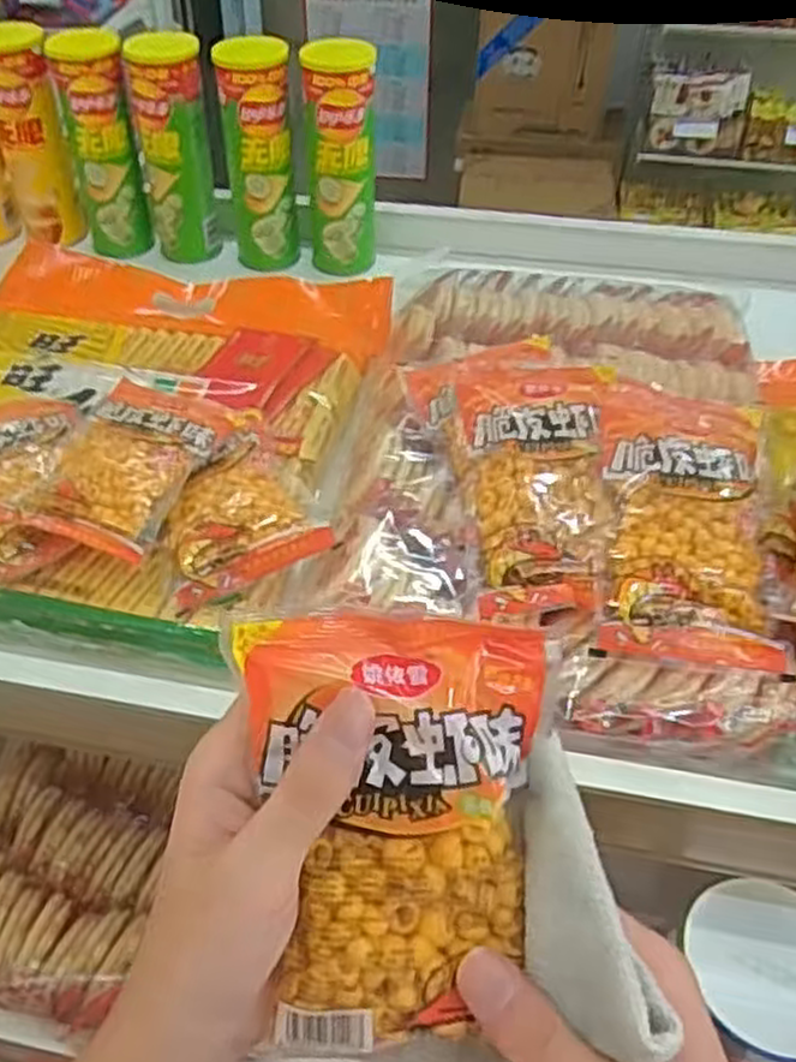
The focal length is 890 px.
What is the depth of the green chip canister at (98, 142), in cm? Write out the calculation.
Edges: (81, 27), (119, 259)
Real span ≈ 23.9 cm
Span in the image = sqrt((119 - 81)^2 + (259 - 27)^2) = 235 px
Depth = focal length * real span / span in the image = 890 * 23.9 / 235 = 90.5 cm
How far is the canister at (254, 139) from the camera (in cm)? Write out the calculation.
Edges: (250, 35), (262, 272)
Real span ≈ 23.7 cm
Span in the image = sqrt((262 - 250)^2 + (272 - 35)^2) = 237 px
Depth = focal length * real span / span in the image = 890 * 23.7 / 237 = 89.0 cm
